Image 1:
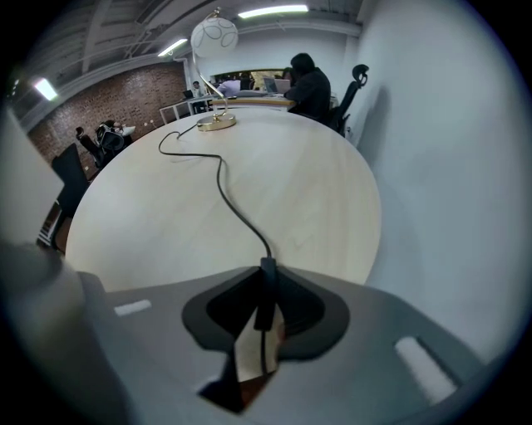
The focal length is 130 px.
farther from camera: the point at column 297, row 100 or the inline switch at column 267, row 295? point at column 297, row 100
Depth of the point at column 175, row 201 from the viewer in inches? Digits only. 6.9
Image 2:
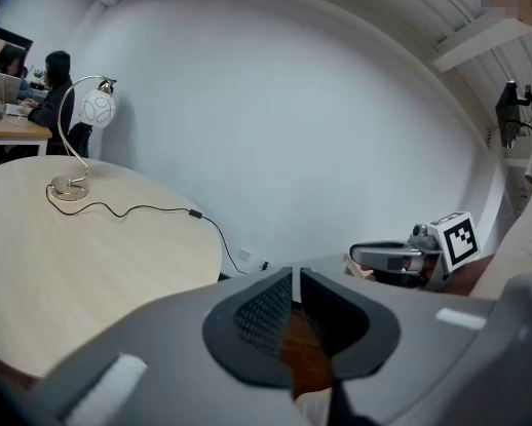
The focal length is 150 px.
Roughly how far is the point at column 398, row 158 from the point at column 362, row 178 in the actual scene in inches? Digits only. 15.6
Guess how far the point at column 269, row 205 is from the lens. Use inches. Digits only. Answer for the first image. 6.7
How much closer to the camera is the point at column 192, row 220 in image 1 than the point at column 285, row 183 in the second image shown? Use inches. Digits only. 36.4
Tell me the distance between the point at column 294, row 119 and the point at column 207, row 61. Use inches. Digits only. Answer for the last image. 33.8
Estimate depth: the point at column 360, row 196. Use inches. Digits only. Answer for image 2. 41.4
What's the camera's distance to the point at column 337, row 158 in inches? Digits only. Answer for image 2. 39.0
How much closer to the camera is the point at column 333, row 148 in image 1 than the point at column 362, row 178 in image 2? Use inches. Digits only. 28.2
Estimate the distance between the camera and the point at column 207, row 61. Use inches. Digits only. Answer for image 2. 34.2
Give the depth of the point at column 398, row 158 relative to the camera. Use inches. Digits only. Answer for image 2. 36.6
